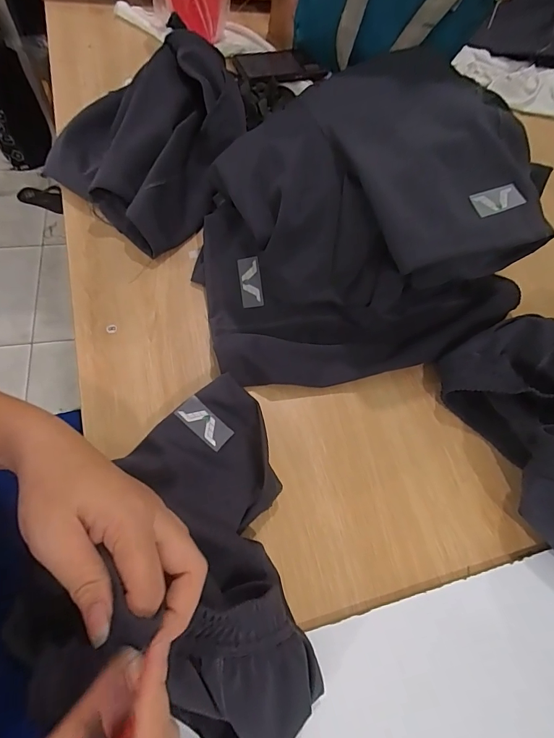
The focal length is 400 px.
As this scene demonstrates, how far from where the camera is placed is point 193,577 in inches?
8.82

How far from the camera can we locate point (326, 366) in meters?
0.434

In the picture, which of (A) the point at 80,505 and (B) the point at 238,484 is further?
(B) the point at 238,484

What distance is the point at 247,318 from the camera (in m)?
0.462

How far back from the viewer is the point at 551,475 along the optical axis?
1.105 feet

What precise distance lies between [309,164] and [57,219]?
141.7 centimetres

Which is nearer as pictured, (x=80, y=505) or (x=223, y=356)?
(x=80, y=505)

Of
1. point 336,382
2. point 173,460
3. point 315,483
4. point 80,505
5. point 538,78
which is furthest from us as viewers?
point 538,78

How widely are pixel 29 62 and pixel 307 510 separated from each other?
1.306 m

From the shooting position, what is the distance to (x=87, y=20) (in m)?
0.752

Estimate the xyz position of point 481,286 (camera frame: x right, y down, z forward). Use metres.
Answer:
(0.253, -0.102, 0.489)

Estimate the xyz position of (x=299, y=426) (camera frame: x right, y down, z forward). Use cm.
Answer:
(2.4, 6.0, 41.8)

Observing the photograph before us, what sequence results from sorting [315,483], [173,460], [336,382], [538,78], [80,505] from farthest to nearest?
[538,78] > [336,382] > [315,483] > [173,460] > [80,505]

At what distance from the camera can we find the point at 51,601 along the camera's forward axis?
0.986 ft

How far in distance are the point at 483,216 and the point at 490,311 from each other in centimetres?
12.2

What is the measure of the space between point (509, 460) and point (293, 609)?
26.7 centimetres

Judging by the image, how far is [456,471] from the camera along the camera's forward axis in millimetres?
412

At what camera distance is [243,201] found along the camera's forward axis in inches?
16.00

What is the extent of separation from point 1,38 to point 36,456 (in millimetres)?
1307

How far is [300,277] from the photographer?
405mm

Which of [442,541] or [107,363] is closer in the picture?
[442,541]

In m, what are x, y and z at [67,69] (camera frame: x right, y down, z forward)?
(-0.455, -0.652, 0.856)

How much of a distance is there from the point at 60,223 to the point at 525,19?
4.899ft
